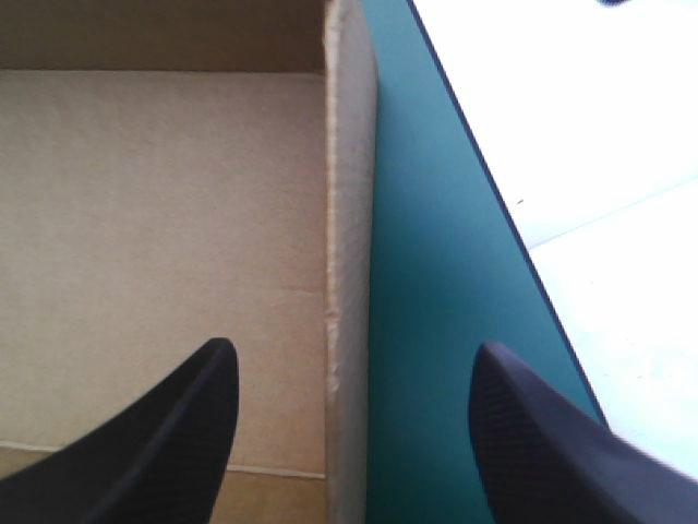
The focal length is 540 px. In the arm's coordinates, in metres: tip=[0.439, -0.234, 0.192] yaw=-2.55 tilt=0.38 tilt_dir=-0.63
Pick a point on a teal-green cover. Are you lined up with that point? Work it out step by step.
Teal-green cover: at (436, 274)
Going straight down, the gripper lands at: (383, 310)
Gap right in the image: about 0.022 m
Gap up in the image: about 0.017 m
Image right, in the arm's axes = (cos(yaw), sin(yaw)) = (cos(-2.55), sin(-2.55)) = (-0.830, -0.558)
Image up, in the arm's axes = (-sin(yaw), cos(yaw)) = (0.558, -0.830)
Move = gap right * image right + gap up * image up = 0.022 * (-0.830, -0.558) + 0.017 * (0.558, -0.830) = (-0.009, -0.026) m
New position = tip + move = (0.439, -0.234) + (-0.009, -0.026) = (0.430, -0.260) m
Length of the move = sqrt((-0.009)^2 + (-0.026)^2) = 0.028 m
Lined up (within 0.02 m)? 0.028 >= 0.02, so no
